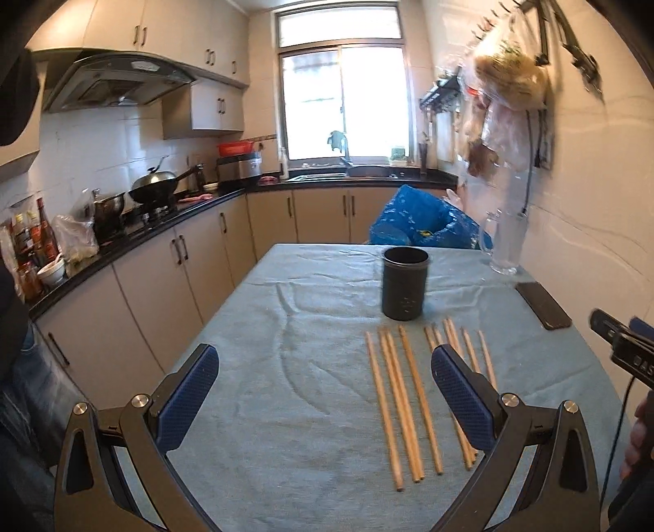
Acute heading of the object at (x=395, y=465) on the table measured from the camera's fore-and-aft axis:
0°
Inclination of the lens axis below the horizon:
26°
